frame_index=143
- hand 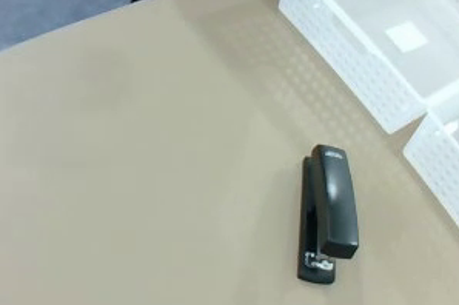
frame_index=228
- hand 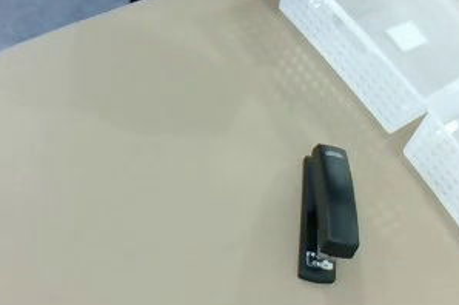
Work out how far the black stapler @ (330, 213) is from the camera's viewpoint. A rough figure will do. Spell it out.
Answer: Forty-three centimetres
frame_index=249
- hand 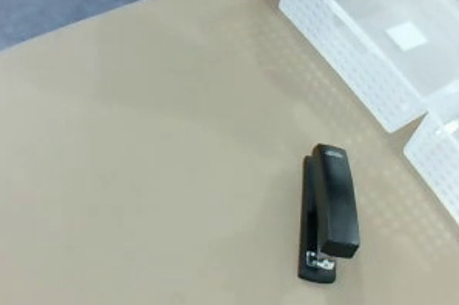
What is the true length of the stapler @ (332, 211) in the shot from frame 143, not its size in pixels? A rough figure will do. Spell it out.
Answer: Twelve centimetres
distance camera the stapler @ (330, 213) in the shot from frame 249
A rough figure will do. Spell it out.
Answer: Forty-three centimetres
